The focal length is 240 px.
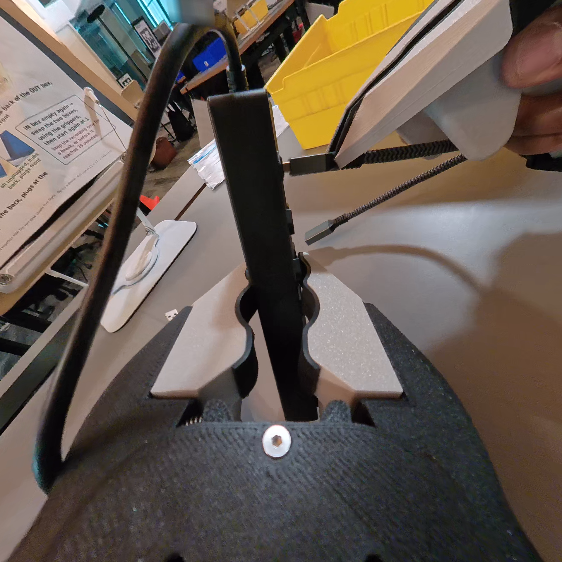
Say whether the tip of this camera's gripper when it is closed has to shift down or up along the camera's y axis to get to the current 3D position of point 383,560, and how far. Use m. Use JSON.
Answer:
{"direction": "down", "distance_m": 0.058}

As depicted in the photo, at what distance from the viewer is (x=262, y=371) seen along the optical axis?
20.7 cm

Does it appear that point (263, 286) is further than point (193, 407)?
Yes

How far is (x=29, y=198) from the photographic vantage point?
258 millimetres

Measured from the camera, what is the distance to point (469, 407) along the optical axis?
13.3 cm

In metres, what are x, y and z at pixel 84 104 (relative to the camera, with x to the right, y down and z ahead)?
(-0.245, -0.220, 0.294)

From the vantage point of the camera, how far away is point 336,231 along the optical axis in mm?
255

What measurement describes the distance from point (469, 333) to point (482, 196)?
0.123m

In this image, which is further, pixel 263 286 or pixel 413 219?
pixel 413 219

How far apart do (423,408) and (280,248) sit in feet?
0.226

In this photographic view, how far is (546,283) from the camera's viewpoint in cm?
14.6

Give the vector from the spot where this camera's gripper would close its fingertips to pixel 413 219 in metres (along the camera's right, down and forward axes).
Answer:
(0.122, -0.042, 0.065)

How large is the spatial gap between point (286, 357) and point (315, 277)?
0.137ft

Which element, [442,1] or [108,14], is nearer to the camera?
[442,1]

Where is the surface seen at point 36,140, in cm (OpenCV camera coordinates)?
(-27.4, -15.7, 26.4)

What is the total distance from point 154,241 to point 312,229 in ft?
1.118

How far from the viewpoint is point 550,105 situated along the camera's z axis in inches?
4.37

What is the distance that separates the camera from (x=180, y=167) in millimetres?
3458

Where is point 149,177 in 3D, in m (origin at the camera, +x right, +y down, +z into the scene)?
(-2.272, -1.783, 4.062)

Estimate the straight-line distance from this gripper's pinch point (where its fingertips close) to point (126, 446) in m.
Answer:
0.118

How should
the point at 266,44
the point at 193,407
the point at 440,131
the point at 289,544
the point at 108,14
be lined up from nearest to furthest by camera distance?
the point at 289,544 → the point at 193,407 → the point at 440,131 → the point at 266,44 → the point at 108,14

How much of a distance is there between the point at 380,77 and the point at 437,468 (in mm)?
145

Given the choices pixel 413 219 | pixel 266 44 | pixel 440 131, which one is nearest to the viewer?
pixel 440 131

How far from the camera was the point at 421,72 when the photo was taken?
8.5 centimetres

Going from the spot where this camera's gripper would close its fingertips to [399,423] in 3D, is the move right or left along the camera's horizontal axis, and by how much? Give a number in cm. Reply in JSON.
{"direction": "right", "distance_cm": 2.9}

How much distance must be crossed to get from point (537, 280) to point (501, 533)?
0.170 m

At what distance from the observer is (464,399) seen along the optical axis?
0.445 feet
